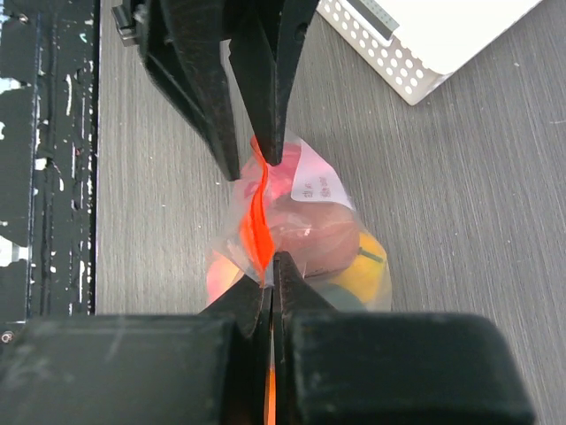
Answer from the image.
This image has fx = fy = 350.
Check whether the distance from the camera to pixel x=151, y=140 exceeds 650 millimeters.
No.
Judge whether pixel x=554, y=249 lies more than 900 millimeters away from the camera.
No.
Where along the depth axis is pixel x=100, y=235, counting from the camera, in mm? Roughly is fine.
358 millimeters.
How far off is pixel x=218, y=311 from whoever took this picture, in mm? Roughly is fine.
83 millimeters.
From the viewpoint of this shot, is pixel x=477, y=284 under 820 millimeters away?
Yes.
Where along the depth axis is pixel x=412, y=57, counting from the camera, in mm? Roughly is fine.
334 millimeters.
